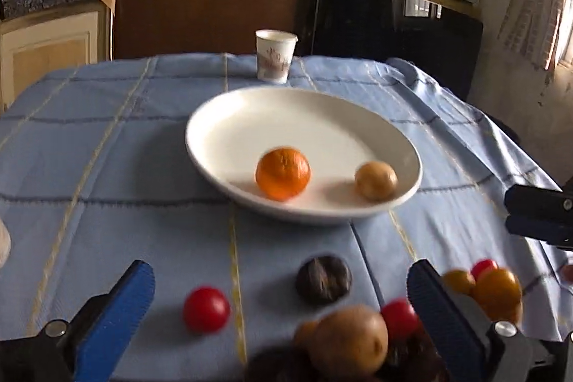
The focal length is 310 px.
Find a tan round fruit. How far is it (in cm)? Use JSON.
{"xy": [376, 180], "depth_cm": 28.3}
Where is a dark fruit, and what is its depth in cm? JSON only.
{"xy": [324, 278], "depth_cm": 20.9}
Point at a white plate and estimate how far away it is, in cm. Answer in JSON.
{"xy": [213, 117], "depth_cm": 35.7}
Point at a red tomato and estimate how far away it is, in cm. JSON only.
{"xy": [206, 309], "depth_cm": 17.4}
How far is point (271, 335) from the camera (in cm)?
19.0
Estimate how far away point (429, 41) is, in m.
1.31
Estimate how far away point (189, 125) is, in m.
0.31
